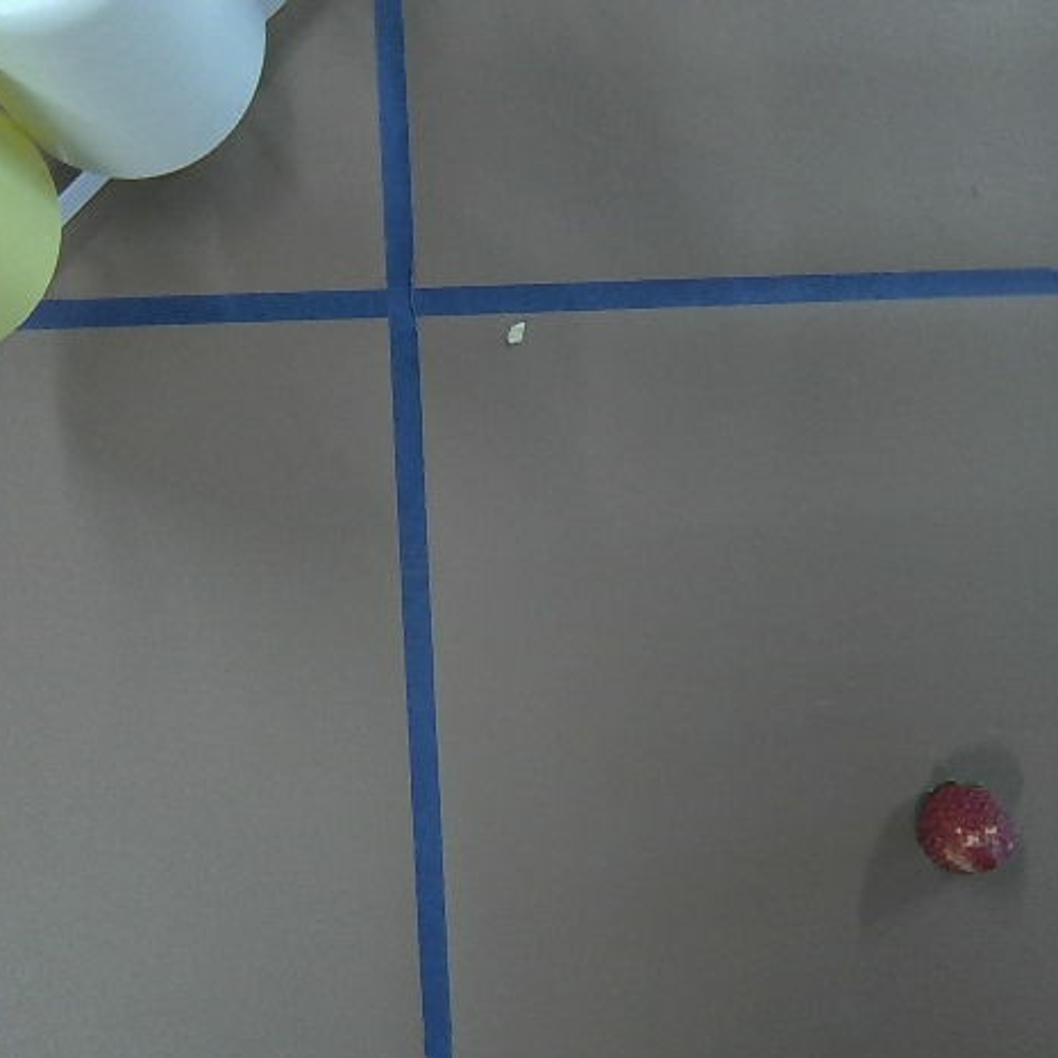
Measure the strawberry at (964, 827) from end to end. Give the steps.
Actual size: about 2.9 cm
Edges: (929, 854), (998, 802)
Size in pixels = sqrt((998 - 929)^2 + (854 - 802)^2) = 86 px
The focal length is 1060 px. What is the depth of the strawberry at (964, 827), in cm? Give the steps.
Distance = focal length * actual size / size in pixels = 1060 * 2.9 / 86 = 35.7 cm
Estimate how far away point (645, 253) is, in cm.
36.9
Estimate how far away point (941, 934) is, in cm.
38.0
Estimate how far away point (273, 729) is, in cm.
36.4
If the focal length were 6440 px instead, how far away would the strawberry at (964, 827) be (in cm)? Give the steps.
Distance = focal length * actual size / size in pixels = 6440 * 2.9 / 86 = 217.2 cm
